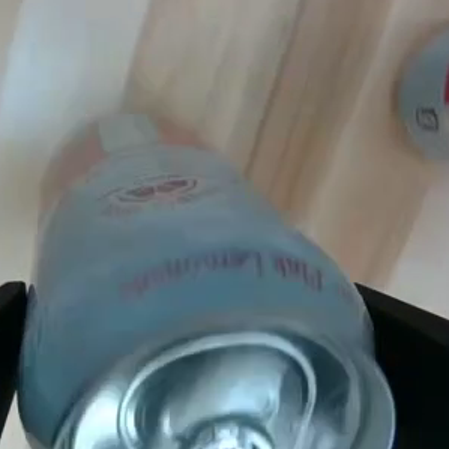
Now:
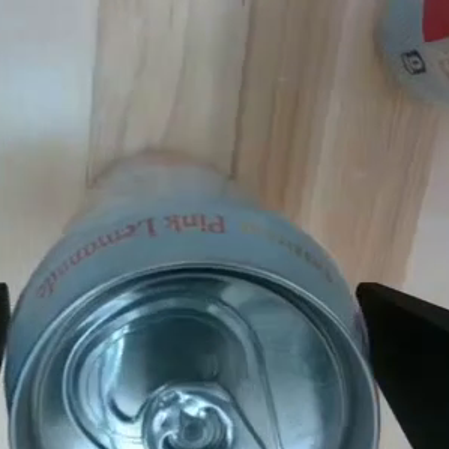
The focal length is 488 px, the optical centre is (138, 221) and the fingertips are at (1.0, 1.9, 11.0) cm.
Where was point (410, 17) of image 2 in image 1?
[433, 78]
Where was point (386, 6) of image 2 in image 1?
[409, 65]
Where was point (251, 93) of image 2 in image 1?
[274, 114]
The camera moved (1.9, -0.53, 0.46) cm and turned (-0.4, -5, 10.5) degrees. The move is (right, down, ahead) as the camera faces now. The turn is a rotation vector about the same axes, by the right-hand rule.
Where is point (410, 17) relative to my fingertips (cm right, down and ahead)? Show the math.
In image 1: (433, 78)
Lens distortion: small
Corrected for the turn = (433, 78) rotated by (0.4, 5, -10.5) degrees = (461, 8)
Disparity in x = 461 - 410 = 51 px
Pixels from centre = 461 - 138 = 323 px
Depth = (focal length * move right - pixels from centre * move ahead) / disparity = (488 * 1.9 - 323 * 0.46) / 51 = (927.2 - 148.58) / 51 = 778.62 / 51 = 15.3 cm
Right of the camera: about 8.7 cm
Down from the camera: about -6.5 cm
Offset = (right, down, depth) - fingertips = (8.7, -6.5, 15.3) - (1.0, 1.9, 11.0) = (7.7, -8.4, 4.3) cm
Is that point where the fingertips would close? no
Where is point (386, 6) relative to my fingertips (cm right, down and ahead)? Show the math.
In image 1: (409, 65)
Lens distortion: small
Corrected for the turn = (409, 65) rotated by (0.4, 5, -10.5) degrees = (432, 0)
Disparity in x = 432 - 386 = 46 px
Pixels from centre = 432 - 138 = 294 px
Depth = (focal length * move right - pixels from centre * move ahead) / disparity = (488 * 1.9 - 294 * 0.46) / 46 = (927.2 - 135.24) / 46 = 791.96 / 46 = 17.2 cm
Right of the camera: about 8.9 cm
Down from the camera: about -7.7 cm
Offset = (right, down, depth) - fingertips = (8.9, -7.7, 17.2) - (1.0, 1.9, 11.0) = (7.9, -9.6, 6.2) cm
Is that point where the fingertips would close? no
